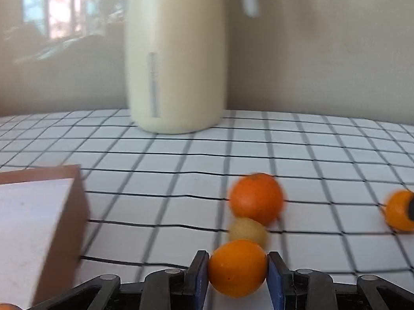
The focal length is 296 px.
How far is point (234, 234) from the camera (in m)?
0.184
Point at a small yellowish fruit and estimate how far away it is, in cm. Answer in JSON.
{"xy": [249, 230], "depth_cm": 18.1}
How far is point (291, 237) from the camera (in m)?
0.213
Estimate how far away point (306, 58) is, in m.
0.426
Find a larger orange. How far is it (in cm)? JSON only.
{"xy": [256, 197], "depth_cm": 20.2}
